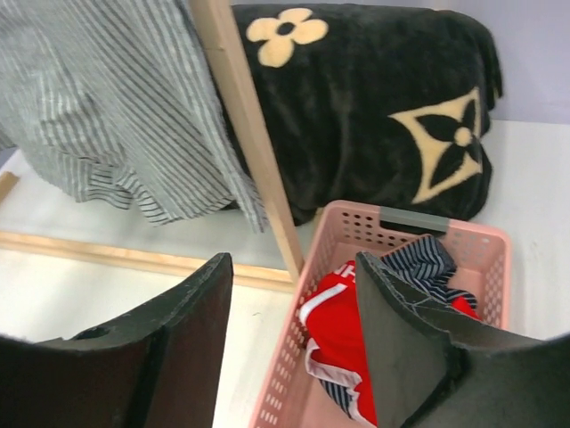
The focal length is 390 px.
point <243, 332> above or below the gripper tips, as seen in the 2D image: Below.
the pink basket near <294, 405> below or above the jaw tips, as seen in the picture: Below.
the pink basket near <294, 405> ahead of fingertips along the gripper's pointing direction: 2.3 centimeters.
